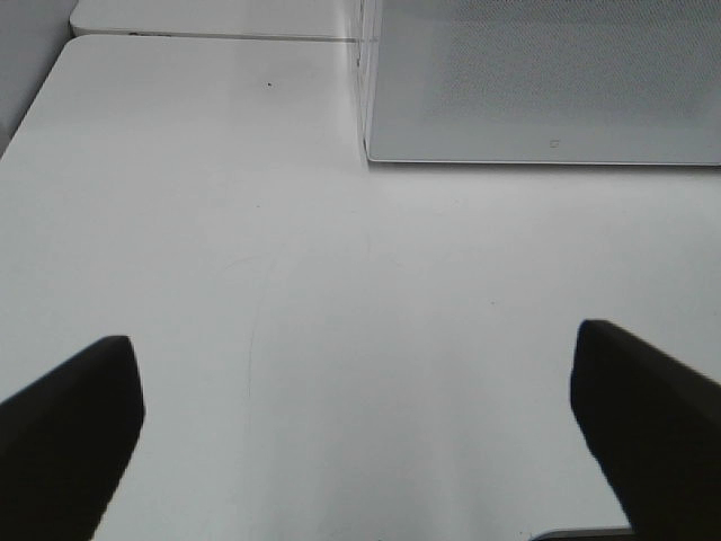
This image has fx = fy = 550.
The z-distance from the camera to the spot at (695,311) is 17.3 in.
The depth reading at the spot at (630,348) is 4.1 in.
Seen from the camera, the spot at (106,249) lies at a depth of 17.9 in.
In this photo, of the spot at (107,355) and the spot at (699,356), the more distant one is the spot at (699,356).
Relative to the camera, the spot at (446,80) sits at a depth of 18.2 in.
